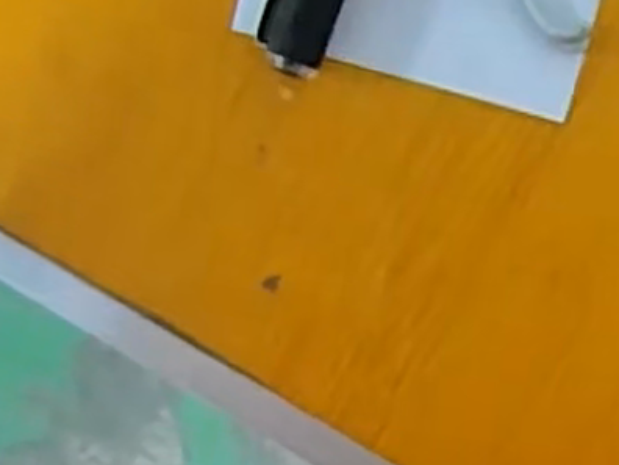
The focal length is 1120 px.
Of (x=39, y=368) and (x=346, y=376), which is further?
(x=39, y=368)

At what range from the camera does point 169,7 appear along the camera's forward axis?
25.0 centimetres

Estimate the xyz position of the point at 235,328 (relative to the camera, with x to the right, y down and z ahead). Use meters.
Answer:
(-0.015, 0.021, 0.254)

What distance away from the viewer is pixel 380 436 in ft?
0.817

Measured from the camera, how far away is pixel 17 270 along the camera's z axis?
10.38 inches

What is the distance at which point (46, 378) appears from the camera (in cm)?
105.1

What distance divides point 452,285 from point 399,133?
0.035m

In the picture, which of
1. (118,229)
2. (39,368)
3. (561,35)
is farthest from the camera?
(39,368)

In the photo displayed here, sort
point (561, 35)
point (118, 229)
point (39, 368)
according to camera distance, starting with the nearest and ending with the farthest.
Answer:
point (561, 35), point (118, 229), point (39, 368)

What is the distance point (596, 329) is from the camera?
0.237 meters

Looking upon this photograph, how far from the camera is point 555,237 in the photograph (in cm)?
23.6

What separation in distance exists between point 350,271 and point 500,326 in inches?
1.38

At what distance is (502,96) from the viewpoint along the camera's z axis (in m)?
0.235

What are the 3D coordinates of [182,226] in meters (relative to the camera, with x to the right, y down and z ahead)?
(-0.026, -0.001, 0.255)

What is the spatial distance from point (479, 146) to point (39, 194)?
3.77 inches

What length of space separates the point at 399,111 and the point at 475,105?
16 millimetres

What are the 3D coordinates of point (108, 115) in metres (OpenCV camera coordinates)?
(-0.041, -0.025, 0.255)

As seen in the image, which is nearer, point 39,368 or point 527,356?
point 527,356

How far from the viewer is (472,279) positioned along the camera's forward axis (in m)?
0.242

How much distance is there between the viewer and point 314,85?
24.4 cm

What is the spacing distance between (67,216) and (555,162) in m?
0.106

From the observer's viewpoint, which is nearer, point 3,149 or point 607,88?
point 607,88

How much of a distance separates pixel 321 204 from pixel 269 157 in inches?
0.58
